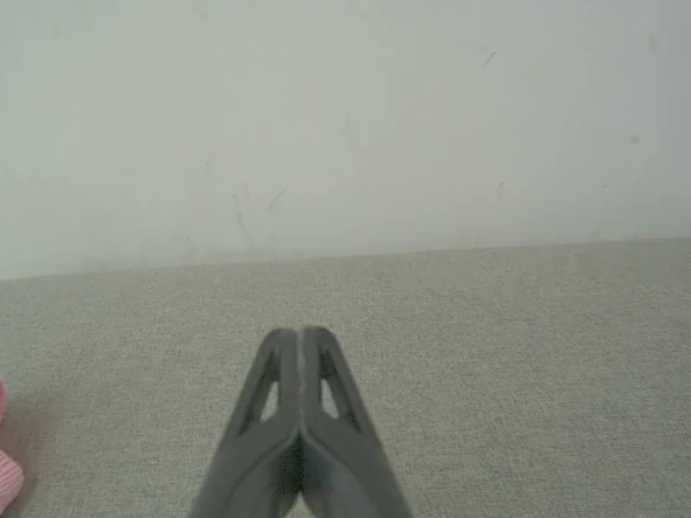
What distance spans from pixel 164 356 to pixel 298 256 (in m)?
0.28

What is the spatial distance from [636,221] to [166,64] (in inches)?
19.72

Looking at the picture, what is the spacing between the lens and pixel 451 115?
0.54 metres

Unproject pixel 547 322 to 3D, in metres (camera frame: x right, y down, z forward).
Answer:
(0.126, 0.040, 0.365)

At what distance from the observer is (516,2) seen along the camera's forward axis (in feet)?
1.60

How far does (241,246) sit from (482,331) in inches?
12.62

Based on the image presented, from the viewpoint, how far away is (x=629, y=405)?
30.0 cm

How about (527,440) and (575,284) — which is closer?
(527,440)

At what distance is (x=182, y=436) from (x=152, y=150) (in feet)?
1.09

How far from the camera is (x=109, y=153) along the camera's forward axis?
537 mm

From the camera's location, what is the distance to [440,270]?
0.43 m

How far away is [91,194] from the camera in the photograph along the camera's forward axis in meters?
0.56

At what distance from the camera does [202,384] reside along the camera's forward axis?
1.057ft

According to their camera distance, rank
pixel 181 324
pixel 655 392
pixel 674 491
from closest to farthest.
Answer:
pixel 674 491 → pixel 655 392 → pixel 181 324

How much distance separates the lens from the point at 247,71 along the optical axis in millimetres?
504

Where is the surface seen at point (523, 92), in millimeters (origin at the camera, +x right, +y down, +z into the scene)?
(162, -152, 535)

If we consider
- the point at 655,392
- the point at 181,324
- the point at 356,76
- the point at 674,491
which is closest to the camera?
the point at 674,491

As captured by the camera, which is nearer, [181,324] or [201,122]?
[181,324]

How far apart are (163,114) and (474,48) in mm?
285

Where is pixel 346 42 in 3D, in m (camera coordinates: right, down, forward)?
(0.000, -0.187, 0.497)

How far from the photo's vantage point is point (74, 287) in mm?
437

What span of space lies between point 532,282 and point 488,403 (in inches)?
5.35

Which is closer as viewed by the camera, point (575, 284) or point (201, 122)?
point (575, 284)
